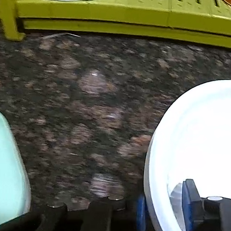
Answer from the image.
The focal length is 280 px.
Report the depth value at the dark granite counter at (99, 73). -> about 0.312 m
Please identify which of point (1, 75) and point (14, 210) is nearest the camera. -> point (14, 210)
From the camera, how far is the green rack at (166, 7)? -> about 0.308 m
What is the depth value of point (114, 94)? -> about 0.292 m
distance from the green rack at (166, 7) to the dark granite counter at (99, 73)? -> about 0.112 m
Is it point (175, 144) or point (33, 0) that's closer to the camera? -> point (175, 144)
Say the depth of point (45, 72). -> about 0.316 m
